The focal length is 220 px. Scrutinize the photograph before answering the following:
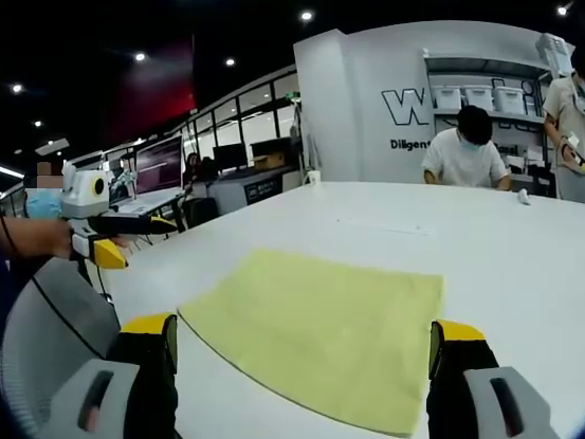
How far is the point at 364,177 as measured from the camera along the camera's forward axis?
8.624 feet

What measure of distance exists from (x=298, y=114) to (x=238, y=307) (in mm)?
2837

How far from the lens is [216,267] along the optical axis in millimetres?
468

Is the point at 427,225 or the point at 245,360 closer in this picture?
the point at 245,360

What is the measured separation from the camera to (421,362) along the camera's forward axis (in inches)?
7.17

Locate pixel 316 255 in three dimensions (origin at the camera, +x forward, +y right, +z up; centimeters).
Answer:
(48.3, 5.3, -7.9)

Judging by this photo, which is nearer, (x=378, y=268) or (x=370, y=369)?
(x=370, y=369)

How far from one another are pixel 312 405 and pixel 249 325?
0.505 ft

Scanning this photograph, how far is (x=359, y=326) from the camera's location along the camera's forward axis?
0.263 meters

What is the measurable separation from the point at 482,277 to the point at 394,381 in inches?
10.97

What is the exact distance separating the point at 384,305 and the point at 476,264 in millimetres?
242

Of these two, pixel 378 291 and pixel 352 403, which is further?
pixel 378 291

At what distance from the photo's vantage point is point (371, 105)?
7.550 feet

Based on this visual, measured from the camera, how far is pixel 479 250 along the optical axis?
1.242 feet

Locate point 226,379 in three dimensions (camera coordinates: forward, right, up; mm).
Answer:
(197, -75, -181)

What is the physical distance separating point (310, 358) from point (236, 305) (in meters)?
0.158

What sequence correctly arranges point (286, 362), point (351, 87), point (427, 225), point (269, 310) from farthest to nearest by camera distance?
point (351, 87) > point (427, 225) > point (269, 310) > point (286, 362)

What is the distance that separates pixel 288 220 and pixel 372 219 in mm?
278

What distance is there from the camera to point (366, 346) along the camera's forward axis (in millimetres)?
227

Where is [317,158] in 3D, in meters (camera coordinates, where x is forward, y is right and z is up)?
(2.779, 0.325, 0.787)

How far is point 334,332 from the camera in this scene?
0.259 m

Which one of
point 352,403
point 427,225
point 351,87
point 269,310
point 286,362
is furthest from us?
point 351,87

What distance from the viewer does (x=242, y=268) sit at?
45.8 cm
